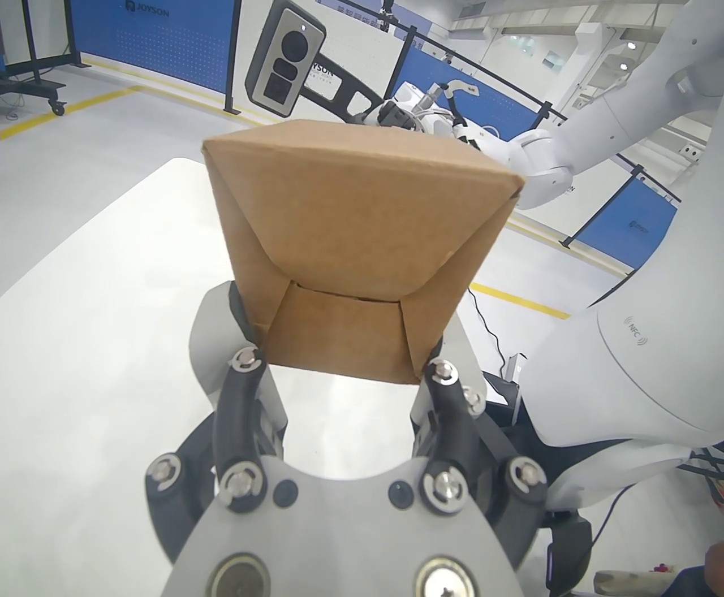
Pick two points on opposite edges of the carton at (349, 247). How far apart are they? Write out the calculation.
Physical size ≈ 7.9 cm
Endpoints: (222, 228), (478, 268)
Apparent size = √((478 − 222)² + (268 − 228)²) = 259 px
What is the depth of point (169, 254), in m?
0.42
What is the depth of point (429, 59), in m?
2.26
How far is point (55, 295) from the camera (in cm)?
30.8
